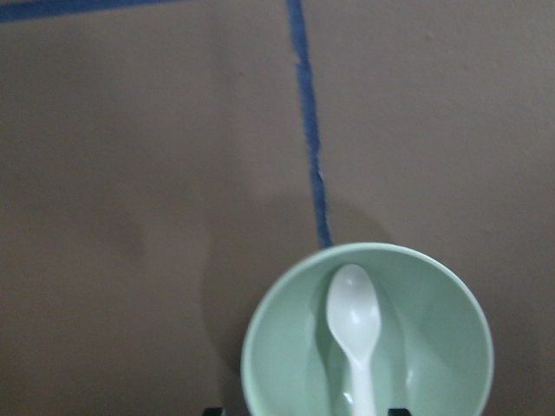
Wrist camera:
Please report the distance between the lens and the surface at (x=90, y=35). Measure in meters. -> 0.266 m
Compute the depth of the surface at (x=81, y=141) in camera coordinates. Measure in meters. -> 0.271 m
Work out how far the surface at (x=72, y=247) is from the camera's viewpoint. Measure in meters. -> 0.276 m
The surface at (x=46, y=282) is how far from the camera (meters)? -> 0.277 m
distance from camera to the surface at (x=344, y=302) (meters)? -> 0.255 m
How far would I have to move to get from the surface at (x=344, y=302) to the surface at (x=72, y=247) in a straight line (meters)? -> 0.187 m
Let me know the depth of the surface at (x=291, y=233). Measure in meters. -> 0.282 m
